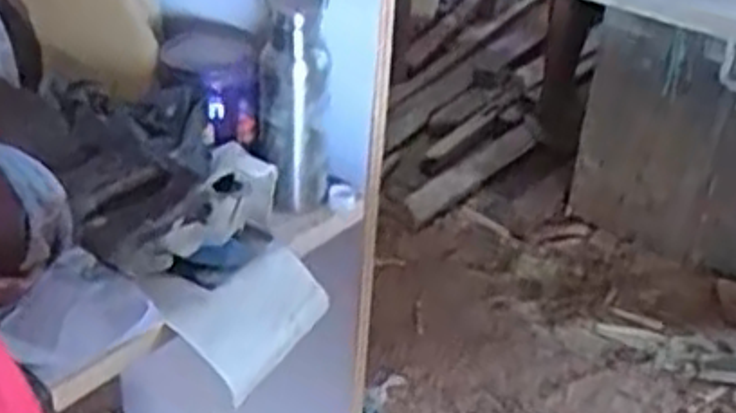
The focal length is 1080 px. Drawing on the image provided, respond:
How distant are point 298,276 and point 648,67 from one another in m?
1.480

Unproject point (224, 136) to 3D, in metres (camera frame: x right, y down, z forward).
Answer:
(-0.148, -0.073, 1.114)

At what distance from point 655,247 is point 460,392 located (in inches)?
28.65

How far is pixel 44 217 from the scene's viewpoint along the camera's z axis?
3.141ft

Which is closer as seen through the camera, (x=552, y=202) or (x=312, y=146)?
(x=312, y=146)

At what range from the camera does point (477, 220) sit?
2.778 meters

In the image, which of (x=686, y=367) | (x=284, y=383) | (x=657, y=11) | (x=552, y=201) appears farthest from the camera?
(x=552, y=201)

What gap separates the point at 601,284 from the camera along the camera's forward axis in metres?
2.471

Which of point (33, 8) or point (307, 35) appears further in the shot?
point (33, 8)

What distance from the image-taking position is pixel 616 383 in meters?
2.222

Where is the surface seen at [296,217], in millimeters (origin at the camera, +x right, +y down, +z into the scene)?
(-76, 12, 1156)

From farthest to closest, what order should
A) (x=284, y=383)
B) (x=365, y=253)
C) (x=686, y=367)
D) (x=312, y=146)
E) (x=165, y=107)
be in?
(x=686, y=367), (x=284, y=383), (x=365, y=253), (x=312, y=146), (x=165, y=107)

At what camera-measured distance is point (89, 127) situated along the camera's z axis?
105.3cm

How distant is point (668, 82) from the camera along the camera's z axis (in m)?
2.357

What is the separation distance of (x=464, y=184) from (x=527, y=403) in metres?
0.739

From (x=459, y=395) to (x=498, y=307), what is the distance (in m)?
0.285

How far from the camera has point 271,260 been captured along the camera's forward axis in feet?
3.587

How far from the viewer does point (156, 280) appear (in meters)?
1.014

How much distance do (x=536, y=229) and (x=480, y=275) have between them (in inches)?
11.14

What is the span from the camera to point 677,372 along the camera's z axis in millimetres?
2312

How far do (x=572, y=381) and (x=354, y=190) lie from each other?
1200mm

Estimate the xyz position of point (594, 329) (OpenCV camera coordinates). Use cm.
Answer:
(50.2, 27.3, 244.3)

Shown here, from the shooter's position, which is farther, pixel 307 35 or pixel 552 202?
pixel 552 202
